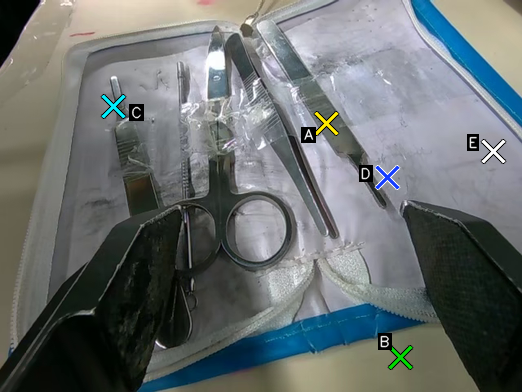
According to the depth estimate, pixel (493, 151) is 104 mm from the camera.
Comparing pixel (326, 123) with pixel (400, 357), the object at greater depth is pixel (326, 123).
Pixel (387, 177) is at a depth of 104 mm.
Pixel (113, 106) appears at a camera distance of 145 mm.
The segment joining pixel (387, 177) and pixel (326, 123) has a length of 31 mm.
